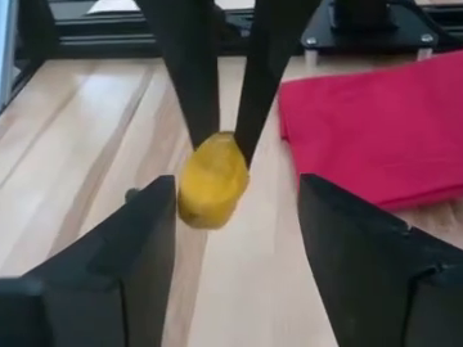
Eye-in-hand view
Operator: Which way must you shift to be aligned with the red cloth at (404,130): left or right?
Robot: Right.
Operator: fingertips to the red cloth at (404,130), forward component along the tool axis only in cm? Roughly is fine.
Robot: Approximately 18 centimeters.
